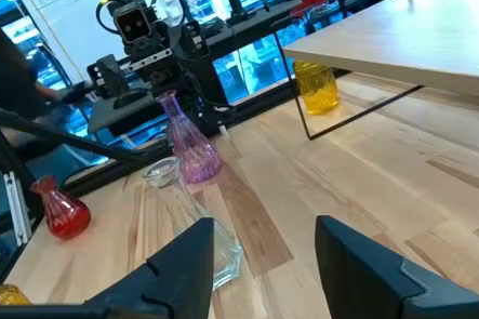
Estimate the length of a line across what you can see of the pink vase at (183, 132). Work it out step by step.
Physical span ≈ 15.3 cm
Endpoints: (164, 93), (207, 179)
Apparent span = √((207 − 164)² + (179 − 93)²) = 96 px
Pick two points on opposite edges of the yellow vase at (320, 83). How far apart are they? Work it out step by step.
Physical span ≈ 6.1 cm
Endpoints: (299, 90), (334, 79)
Apparent span = √((334 − 299)² + (90 − 79)²) = 37 px
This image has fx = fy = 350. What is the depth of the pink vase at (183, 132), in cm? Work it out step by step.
Distance from the camera = focal length × physical span ÷ apparent span = 350 × 15.3 ÷ 96 = 55.8 cm
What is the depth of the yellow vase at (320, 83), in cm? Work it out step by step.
Distance from the camera = focal length × physical span ÷ apparent span = 350 × 6.1 ÷ 37 = 57.7 cm
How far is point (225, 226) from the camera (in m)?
0.428
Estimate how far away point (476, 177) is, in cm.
33.1
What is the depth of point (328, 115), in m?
0.599
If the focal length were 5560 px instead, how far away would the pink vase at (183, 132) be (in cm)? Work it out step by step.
Distance from the camera = focal length × physical span ÷ apparent span = 5560 × 15.3 ÷ 96 = 886.1 cm
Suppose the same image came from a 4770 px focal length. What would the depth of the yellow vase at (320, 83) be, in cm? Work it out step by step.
Distance from the camera = focal length × physical span ÷ apparent span = 4770 × 6.1 ÷ 37 = 786.4 cm
